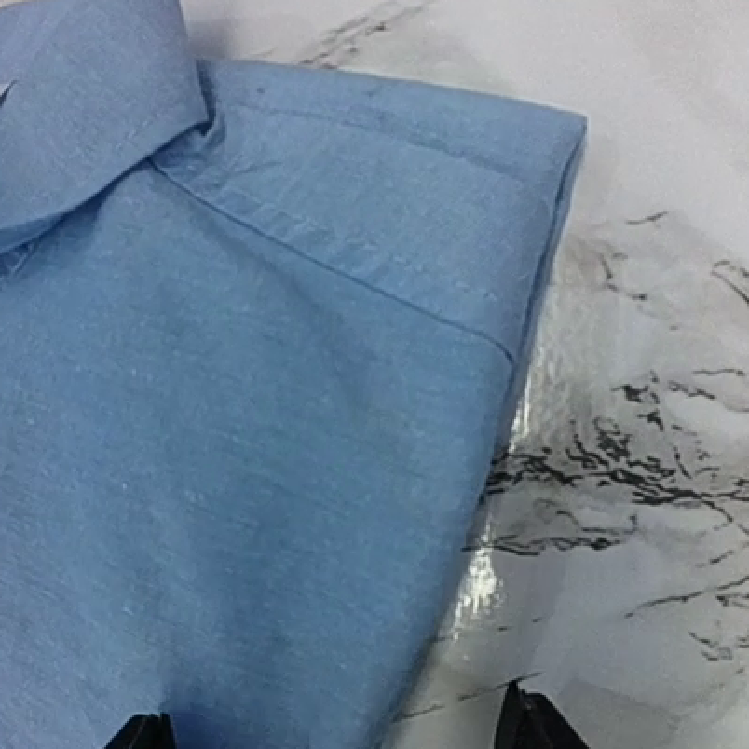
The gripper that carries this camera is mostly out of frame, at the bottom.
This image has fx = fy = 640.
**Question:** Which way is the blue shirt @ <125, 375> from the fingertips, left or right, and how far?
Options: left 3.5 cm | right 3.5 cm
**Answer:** left 3.5 cm

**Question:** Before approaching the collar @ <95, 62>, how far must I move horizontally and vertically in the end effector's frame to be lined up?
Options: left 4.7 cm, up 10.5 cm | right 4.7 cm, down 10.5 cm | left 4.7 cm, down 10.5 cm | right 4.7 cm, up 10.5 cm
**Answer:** left 4.7 cm, up 10.5 cm

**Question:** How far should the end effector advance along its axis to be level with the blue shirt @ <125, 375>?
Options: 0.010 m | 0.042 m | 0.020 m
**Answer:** 0.042 m

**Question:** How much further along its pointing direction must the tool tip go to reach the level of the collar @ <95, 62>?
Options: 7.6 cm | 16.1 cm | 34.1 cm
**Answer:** 7.6 cm

